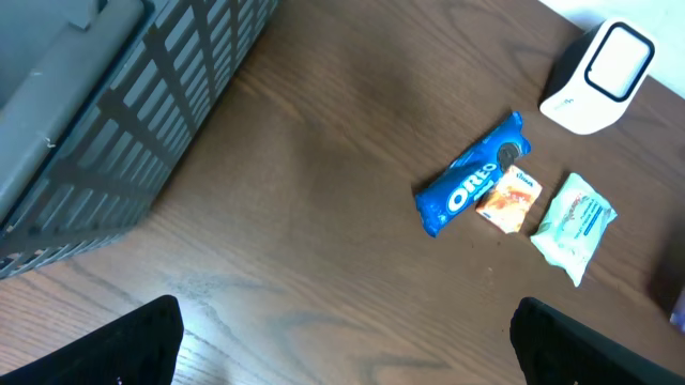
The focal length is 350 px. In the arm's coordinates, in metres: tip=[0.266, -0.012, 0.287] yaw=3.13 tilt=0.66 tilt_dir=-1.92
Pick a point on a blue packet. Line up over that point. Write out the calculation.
Blue packet: at (474, 171)
Where the gripper would land: (275, 265)
Gap right in the image ~ 0.226 m
Gap up in the image ~ 0.112 m
Image right, in the arm's axes = (cos(yaw), sin(yaw)) = (cos(3.13), sin(3.13)) = (-1.000, 0.012)
Image up, in the arm's axes = (-sin(yaw), cos(yaw)) = (-0.012, -1.000)
Move = gap right * image right + gap up * image up = 0.226 * (-1.000, 0.012) + 0.112 * (-0.012, -1.000) = (-0.227, -0.109) m
Target = tip + move = (0.266, -0.012) + (-0.227, -0.109) = (0.039, -0.121) m
Distance to move = sqrt((-0.227)**2 + (-0.109)**2) = 0.252 m
Lined up already (within 0.02 m)? 0.252 >= 0.02, so no
